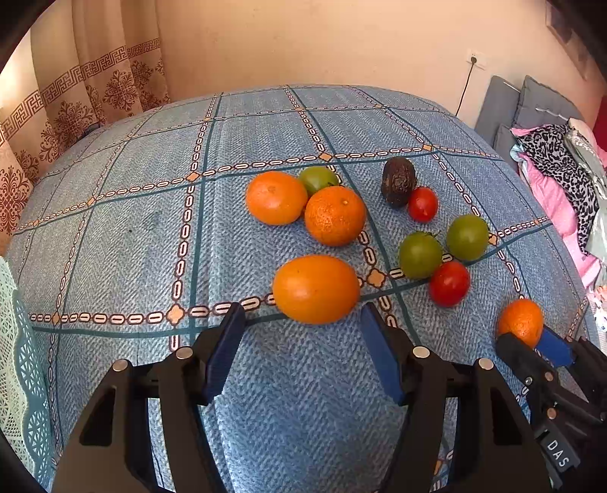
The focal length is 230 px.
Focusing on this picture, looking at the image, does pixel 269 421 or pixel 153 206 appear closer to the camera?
pixel 269 421

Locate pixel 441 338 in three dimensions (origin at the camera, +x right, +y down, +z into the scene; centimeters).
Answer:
(8.6, 5.5, 11.7)

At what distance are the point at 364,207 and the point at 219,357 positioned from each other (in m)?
0.119

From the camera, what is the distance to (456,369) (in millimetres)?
64

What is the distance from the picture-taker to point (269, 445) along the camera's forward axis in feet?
0.279

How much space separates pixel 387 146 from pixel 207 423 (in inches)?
11.24

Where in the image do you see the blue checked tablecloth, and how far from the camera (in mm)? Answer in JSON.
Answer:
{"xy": [132, 234], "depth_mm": 154}

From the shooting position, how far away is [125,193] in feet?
0.584

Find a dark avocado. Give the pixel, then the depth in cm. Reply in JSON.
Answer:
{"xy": [397, 181], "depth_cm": 15.6}

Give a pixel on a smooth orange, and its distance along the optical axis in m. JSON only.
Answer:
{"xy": [315, 288], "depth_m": 0.107}

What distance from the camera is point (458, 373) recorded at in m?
0.062

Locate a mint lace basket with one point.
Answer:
(14, 360)

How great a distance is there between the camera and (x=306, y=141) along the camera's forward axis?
22.7cm

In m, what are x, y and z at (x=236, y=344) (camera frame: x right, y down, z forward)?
(-0.030, 0.045, 0.100)

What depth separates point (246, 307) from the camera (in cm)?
12.8

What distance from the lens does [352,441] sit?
87 millimetres

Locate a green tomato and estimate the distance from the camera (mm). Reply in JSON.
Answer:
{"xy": [318, 178], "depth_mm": 163}

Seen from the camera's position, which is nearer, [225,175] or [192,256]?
[192,256]

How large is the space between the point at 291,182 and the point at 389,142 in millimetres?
155

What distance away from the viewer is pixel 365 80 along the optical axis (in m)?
0.852

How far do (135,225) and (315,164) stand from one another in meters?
0.169

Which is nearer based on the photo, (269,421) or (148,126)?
(269,421)
